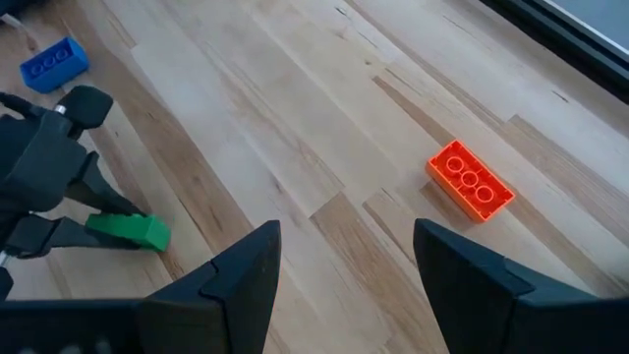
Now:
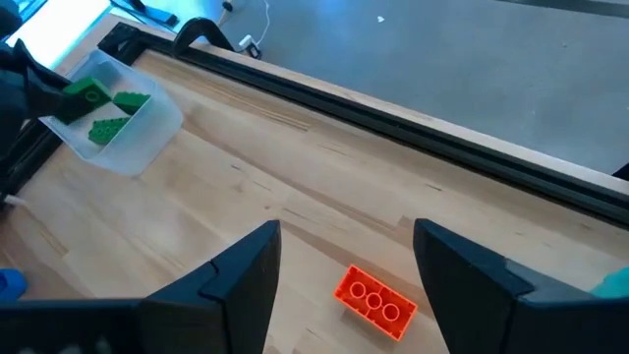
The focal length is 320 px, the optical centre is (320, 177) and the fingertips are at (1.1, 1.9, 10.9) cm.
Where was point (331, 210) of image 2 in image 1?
[439, 86]
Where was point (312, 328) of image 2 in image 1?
[387, 189]
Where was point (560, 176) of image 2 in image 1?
out of view
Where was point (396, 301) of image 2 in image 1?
[493, 185]
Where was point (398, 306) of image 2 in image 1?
[494, 190]
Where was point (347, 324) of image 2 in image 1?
[425, 196]
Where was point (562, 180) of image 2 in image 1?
out of view
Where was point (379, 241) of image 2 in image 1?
[485, 131]
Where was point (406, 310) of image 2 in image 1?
[501, 196]
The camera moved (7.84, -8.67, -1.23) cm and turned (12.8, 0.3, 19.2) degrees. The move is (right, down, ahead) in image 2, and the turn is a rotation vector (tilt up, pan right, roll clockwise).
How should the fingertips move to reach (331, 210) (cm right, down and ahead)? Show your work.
In image 1: (439, 86)
Lens distortion: small
With the camera's turn undone = (439, 86) rotated by (-12.8, -0.3, -19.2) degrees = (408, 127)
Disparity in y = 127 − 210 = -83 px
Pixels from centre = 127 − 177 = -50 px
Depth = (focal length × move down − pixels from centre × move ahead) ÷ disparity = (320 × (-8.67) − (-50) × (-1.23)) ÷ (-83) = (-2774.4 − 61.5) ÷ (-83) = -2835.9 ÷ (-83) = 34.2 cm
Right of the camera = (x − centre x) × depth ÷ focal length = (331 − 320) × 34.2 ÷ 320 = 1.2 cm
Down from the camera = (y − centre y) × depth ÷ focal length = (210 − 177) × 34.2 ÷ 320 = 3.5 cm
Offset = (right, down, depth) − fingertips = (1.2, 3.5, 34.2) − (1.1, 1.9, 10.9) = (0.1, 1.6, 23.3) cm
If I closed now, would that point be between the fingertips? no
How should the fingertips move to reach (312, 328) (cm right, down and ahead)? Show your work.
In image 1: (387, 189)
Lens distortion: small
With the camera's turn undone = (387, 189) rotated by (-12.8, -0.3, -19.2) degrees = (399, 238)
Disparity in y = 238 − 328 = -90 px
Pixels from centre = 238 − 177 = 61 px
Depth = (focal length × move down − pixels from centre × move ahead) ÷ disparity = (320 × (-8.67) − 61 × (-1.23)) ÷ (-90) = (-2774.4 − (-75.03)) ÷ (-90) = -2699.37 ÷ (-90) = 30.0 cm
Right of the camera = (x − centre x) × depth ÷ focal length = (312 − 320) × 30.0 ÷ 320 = -0.8 cm
Down from the camera = (y − centre y) × depth ÷ focal length = (328 − 177) × 30.0 ÷ 320 = 14.2 cm
Offset = (right, down, depth) − fingertips = (-0.8, 14.2, 30.0) − (1.1, 1.9, 10.9) = (-1.9, 12.3, 19.1) cm
If I closed now, would that point be between the fingertips? no
